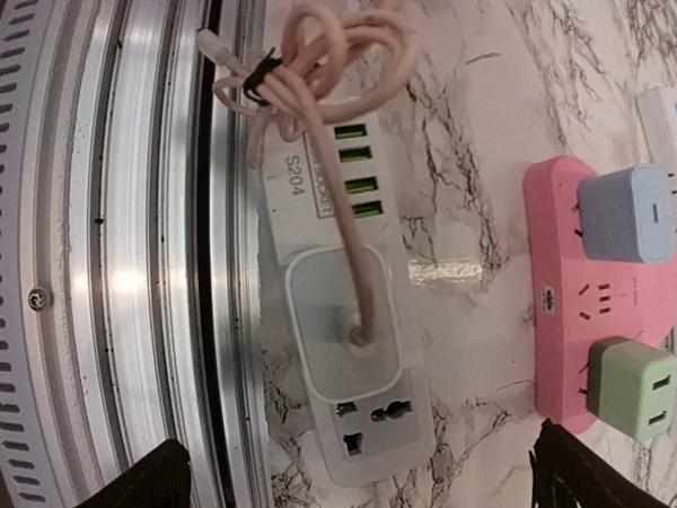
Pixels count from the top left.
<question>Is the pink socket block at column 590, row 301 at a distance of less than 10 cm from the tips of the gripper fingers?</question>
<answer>No.</answer>
